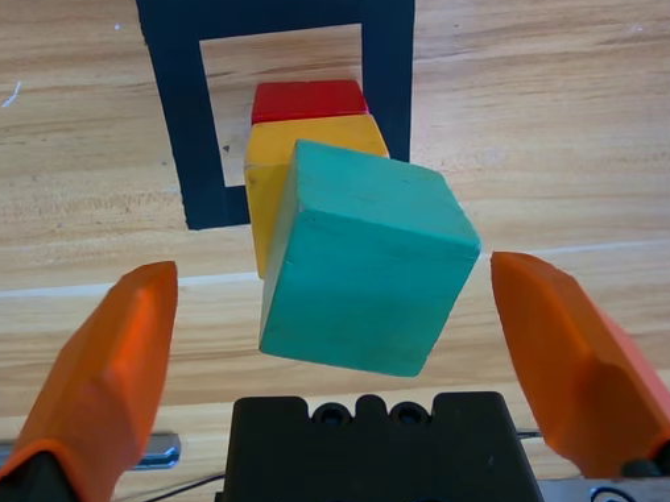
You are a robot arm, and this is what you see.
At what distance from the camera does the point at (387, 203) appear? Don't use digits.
One hundred eleven millimetres.
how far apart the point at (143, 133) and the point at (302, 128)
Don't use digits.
Eighty-six millimetres.
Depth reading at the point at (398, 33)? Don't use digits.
Two hundred millimetres.
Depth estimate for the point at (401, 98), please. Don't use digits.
Two hundred thirteen millimetres.
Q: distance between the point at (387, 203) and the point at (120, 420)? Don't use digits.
Sixty-eight millimetres.
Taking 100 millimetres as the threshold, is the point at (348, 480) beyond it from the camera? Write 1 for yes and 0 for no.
0
